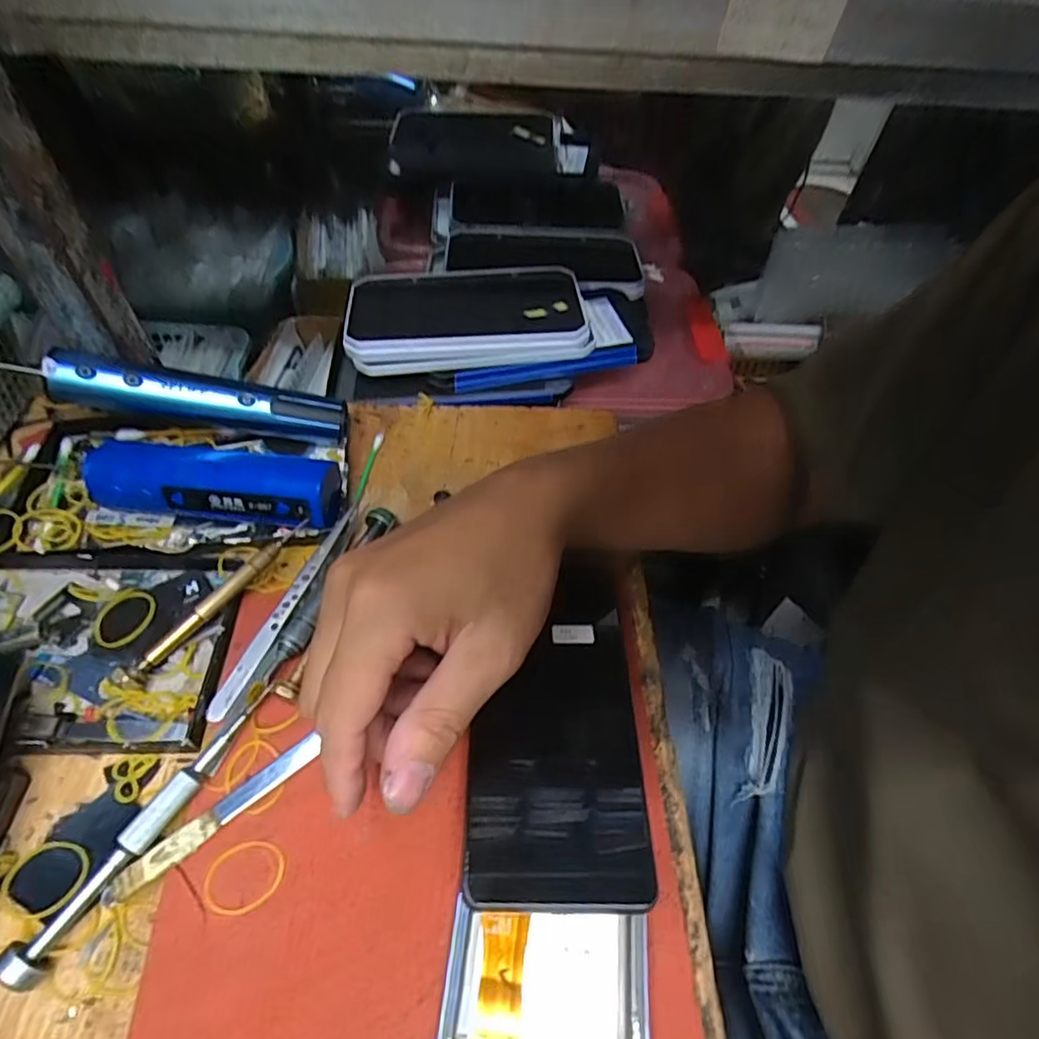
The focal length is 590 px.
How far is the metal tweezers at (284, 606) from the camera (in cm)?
29.9
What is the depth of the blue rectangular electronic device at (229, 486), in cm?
32.7
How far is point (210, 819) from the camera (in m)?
0.243
